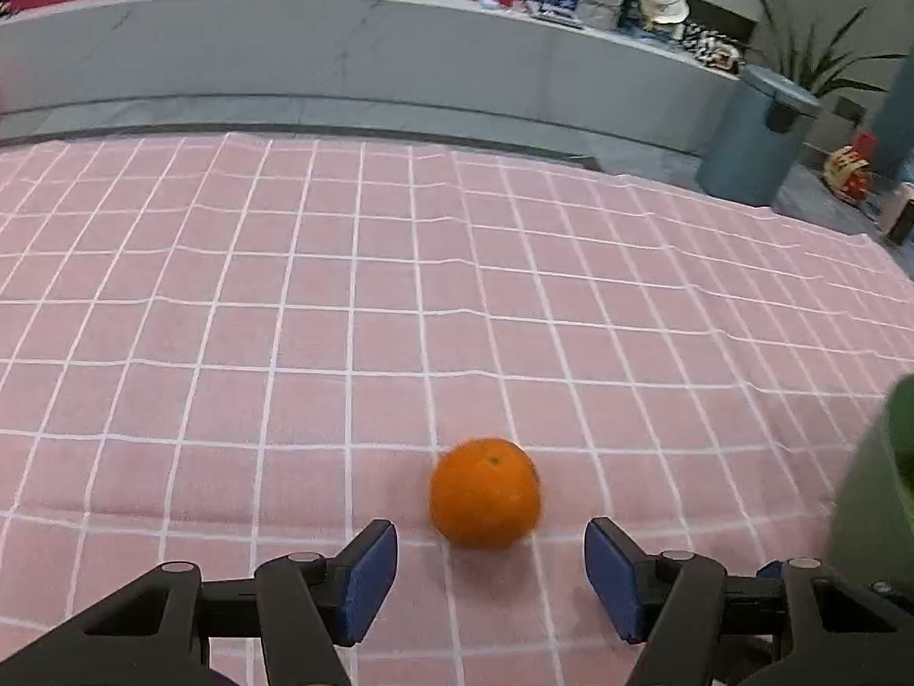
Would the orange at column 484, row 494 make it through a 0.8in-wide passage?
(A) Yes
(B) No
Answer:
(B) No
